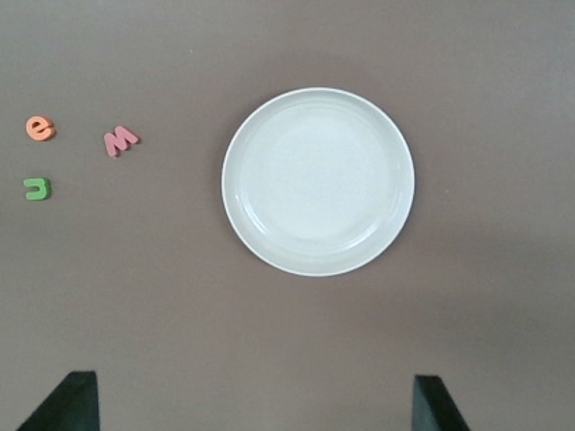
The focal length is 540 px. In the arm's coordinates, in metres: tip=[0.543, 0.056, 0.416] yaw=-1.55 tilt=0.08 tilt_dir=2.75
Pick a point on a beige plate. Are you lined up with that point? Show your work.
Beige plate: at (319, 182)
Where the gripper would land: (293, 176)
Gap right in the image: about 0.028 m
Gap up in the image: about -0.008 m
Image right, in the arm's axes = (cos(yaw), sin(yaw)) = (cos(-1.55), sin(-1.55)) = (0.021, -1.000)
Image up, in the arm's axes = (-sin(yaw), cos(yaw)) = (1.000, 0.021)
Move = gap right * image right + gap up * image up = 0.028 * (0.021, -1.000) + (-0.008) * (1.000, 0.021) = (-0.007, -0.028) m
New position = tip + move = (0.543, 0.056) + (-0.007, -0.028) = (0.536, 0.028) m
Distance to move = sqrt((-0.007)^2 + (-0.028)^2) = 0.029 m
Lined up (within 0.02 m)? 0.029 >= 0.02, so no
